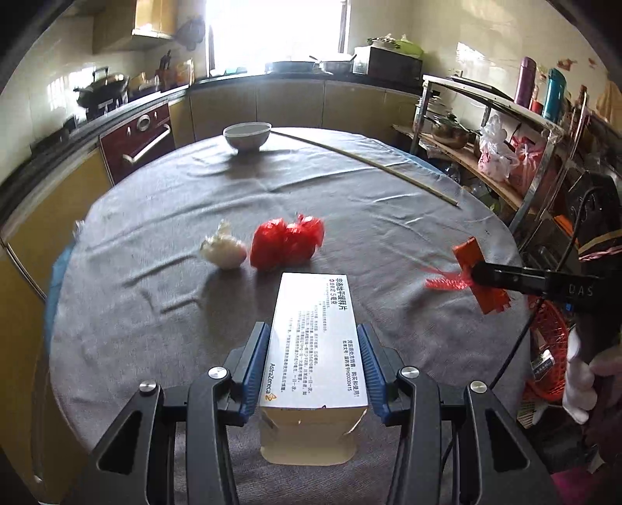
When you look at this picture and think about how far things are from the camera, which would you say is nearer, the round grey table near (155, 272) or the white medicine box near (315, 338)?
white medicine box
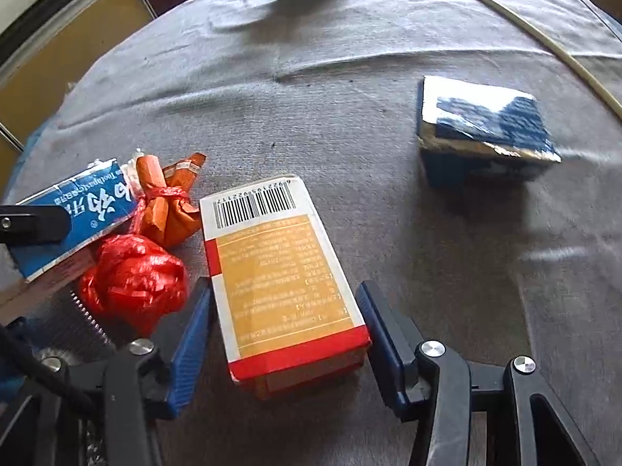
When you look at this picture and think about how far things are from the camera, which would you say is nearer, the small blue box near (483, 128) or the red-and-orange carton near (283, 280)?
red-and-orange carton
